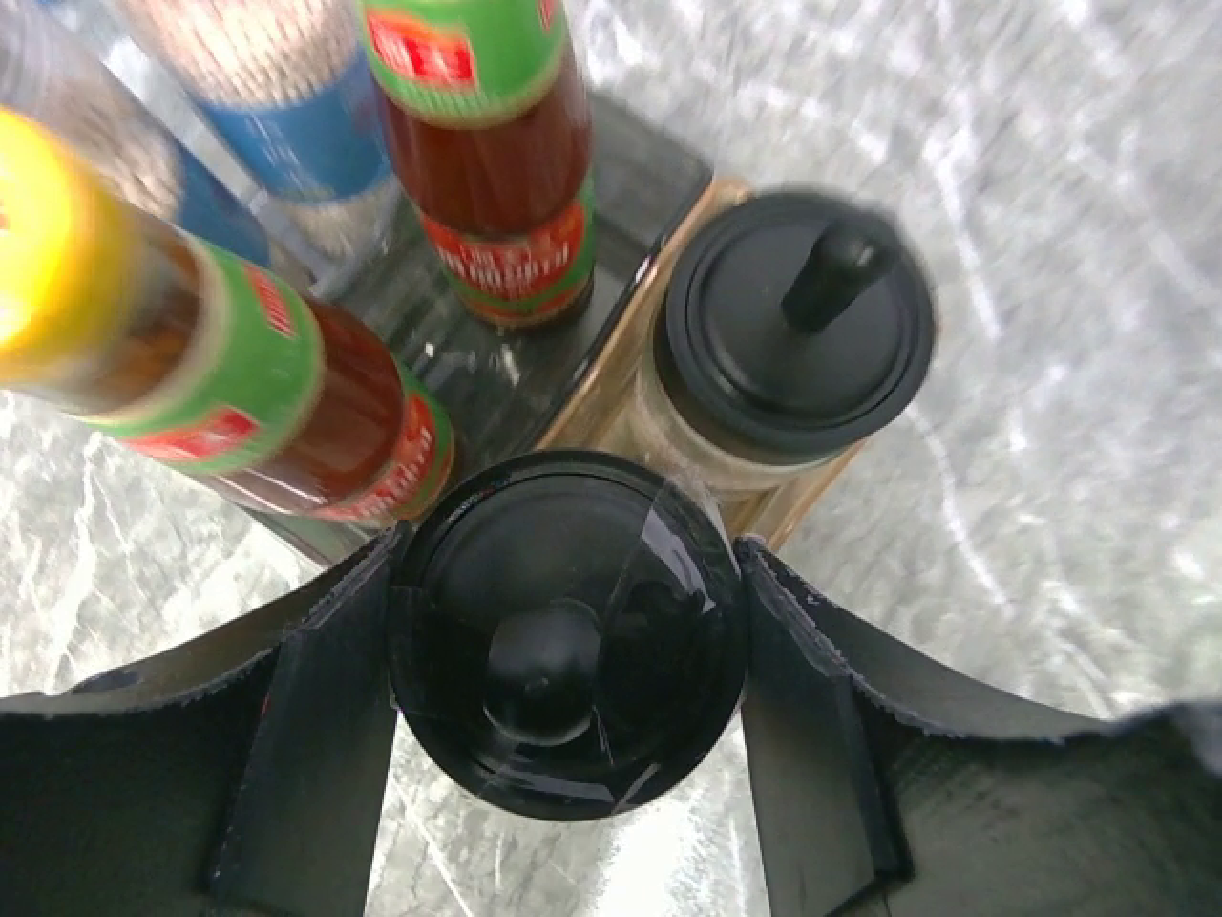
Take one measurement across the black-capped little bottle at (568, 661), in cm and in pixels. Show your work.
True span: about 6.0 cm
Endpoints: (568, 451), (568, 820)
Span in the image = 820 - 451 = 369 px
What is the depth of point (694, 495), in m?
0.13
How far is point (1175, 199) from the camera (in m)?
0.29
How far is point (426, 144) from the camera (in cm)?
16.4
